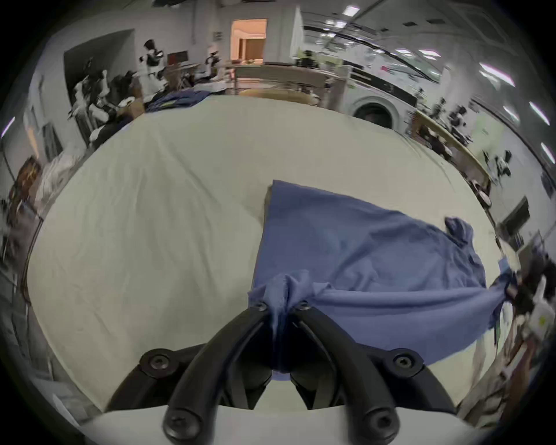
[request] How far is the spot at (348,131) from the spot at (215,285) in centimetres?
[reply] 60.9 cm
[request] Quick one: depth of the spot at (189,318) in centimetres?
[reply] 14.5 cm
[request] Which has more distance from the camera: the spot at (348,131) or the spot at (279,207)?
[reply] The spot at (348,131)
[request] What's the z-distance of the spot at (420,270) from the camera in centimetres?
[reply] 19.8 cm
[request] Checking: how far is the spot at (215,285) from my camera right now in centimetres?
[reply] 17.2 cm
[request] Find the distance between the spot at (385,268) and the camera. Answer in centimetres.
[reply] 19.8 cm
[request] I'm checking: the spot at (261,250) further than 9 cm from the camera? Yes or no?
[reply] Yes
